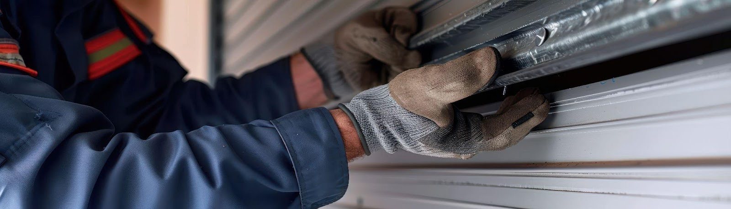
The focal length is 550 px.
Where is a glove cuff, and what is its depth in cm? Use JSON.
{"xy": [327, 69], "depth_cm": 79.7}
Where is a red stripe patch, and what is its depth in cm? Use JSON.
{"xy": [109, 58], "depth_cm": 76.2}
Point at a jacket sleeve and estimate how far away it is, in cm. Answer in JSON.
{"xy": [231, 99], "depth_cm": 82.7}
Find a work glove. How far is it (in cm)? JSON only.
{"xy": [435, 113], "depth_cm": 52.2}
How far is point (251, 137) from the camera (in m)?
0.547
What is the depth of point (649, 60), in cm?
48.5
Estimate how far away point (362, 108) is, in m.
0.561
